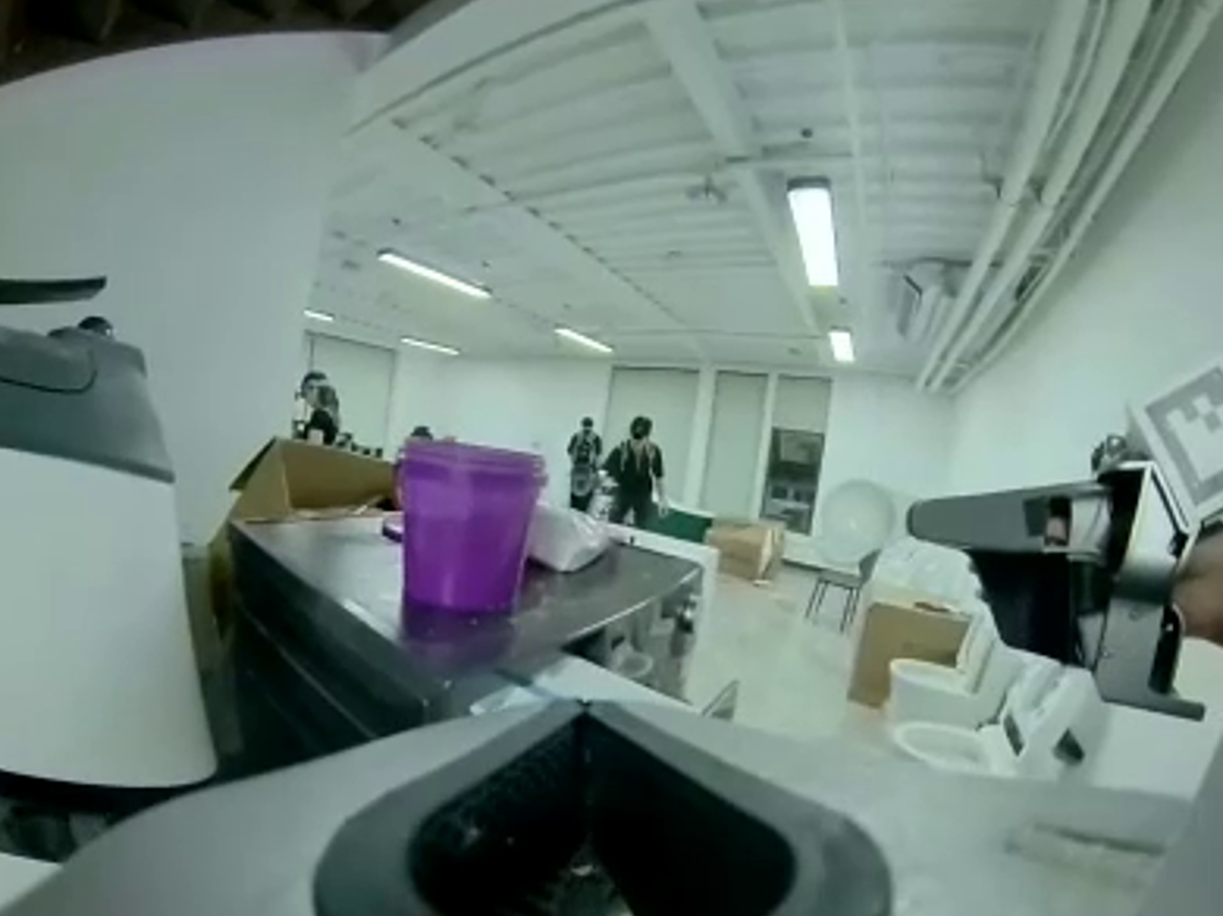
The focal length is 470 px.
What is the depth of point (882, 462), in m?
4.198
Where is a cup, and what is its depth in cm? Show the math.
Location: (468, 525)
Endpoints: (402, 528), (528, 528)
Apparent span = 528 - 402 = 126 px
Real span ≈ 13.2 cm
Depth = focal length · real span / apparent span = 470 · 13.2 / 126 = 49.2 cm
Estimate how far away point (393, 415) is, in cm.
531.3
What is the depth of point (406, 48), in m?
1.338
